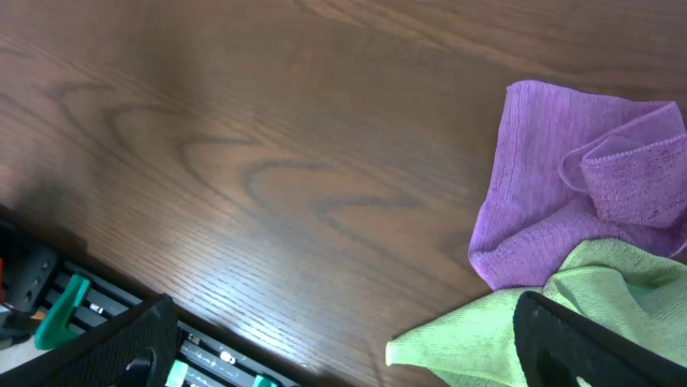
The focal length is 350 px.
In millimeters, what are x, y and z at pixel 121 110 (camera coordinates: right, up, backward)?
(-279, 105, -441)

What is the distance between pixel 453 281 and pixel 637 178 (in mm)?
175

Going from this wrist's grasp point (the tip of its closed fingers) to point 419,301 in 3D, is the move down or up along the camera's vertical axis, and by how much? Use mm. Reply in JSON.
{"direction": "down", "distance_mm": 74}

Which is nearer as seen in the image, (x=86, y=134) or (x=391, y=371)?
(x=391, y=371)

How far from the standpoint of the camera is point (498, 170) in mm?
354

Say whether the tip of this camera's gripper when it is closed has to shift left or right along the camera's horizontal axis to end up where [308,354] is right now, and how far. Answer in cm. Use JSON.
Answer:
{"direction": "left", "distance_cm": 3.2}

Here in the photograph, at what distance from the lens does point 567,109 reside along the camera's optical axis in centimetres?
35.7

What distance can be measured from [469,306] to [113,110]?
47.9cm

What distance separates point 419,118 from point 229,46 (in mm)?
256

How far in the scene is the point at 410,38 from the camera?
0.409 m

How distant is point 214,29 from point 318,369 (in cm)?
42.5

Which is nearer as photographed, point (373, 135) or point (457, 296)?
point (457, 296)

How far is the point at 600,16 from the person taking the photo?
0.385 m

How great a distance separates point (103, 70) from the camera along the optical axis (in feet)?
1.504

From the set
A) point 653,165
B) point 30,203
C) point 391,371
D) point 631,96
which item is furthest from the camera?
point 30,203

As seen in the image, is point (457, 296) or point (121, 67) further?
point (121, 67)

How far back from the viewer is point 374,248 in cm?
36.4

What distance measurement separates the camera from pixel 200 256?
38.7 centimetres

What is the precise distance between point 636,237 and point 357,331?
0.872 ft

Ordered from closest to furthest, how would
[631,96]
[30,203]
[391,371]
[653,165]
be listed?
[653,165]
[391,371]
[631,96]
[30,203]

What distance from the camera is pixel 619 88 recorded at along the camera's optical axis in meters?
0.365

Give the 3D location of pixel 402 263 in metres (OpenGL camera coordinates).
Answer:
(0.063, -0.074, -0.357)

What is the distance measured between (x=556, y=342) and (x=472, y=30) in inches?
16.00

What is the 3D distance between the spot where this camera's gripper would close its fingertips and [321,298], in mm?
277

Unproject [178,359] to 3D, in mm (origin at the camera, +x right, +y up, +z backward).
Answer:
(-164, -170, -350)

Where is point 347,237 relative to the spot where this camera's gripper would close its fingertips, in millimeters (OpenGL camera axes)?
(8, -13, -276)

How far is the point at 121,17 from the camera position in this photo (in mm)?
473
